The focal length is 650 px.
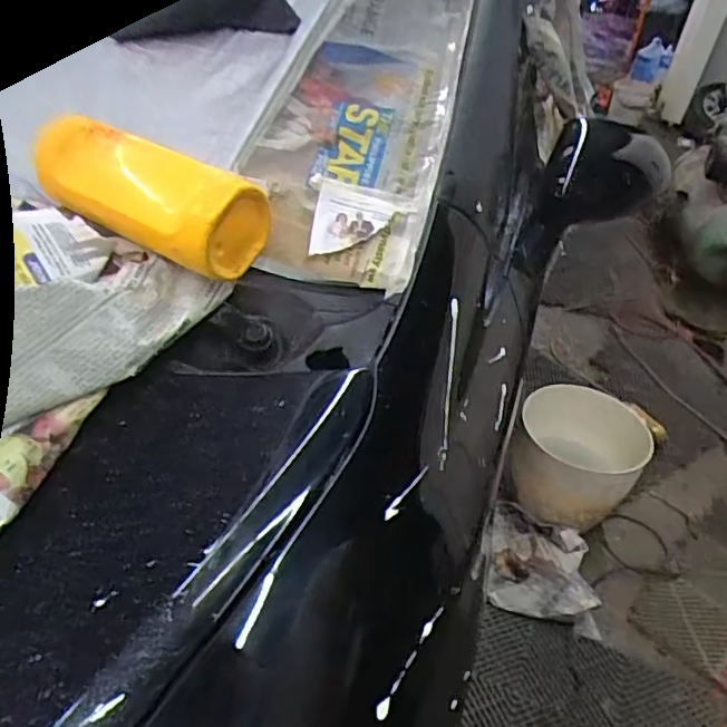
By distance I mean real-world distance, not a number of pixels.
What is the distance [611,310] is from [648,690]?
1.67 meters

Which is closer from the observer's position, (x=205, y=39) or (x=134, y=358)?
(x=134, y=358)

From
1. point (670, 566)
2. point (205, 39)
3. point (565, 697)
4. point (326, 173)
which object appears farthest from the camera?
point (670, 566)

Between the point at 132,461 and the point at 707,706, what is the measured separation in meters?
1.47

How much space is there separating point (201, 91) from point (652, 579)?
5.016 feet

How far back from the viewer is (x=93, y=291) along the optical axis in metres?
0.46

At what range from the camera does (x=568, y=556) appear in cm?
155.9

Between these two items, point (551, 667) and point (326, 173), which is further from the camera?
point (551, 667)

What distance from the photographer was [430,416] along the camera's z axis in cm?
71.3

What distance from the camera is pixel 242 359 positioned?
570 millimetres

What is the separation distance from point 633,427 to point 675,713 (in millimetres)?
725

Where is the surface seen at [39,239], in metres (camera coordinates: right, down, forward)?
(-0.242, -0.093, 0.486)

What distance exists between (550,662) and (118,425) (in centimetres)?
123.6

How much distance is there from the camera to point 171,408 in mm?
489

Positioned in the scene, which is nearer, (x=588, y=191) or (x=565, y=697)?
(x=588, y=191)

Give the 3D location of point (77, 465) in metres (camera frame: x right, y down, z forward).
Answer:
(-0.199, 0.071, 0.451)

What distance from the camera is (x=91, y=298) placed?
456 mm

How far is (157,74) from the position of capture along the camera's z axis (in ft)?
2.24

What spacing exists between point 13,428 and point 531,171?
3.206 ft

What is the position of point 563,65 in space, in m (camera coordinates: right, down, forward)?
(0.278, -0.415, 0.903)

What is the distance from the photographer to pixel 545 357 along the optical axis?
2345 millimetres

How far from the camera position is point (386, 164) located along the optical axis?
2.163 feet

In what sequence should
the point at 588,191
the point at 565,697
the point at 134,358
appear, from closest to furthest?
the point at 134,358
the point at 588,191
the point at 565,697
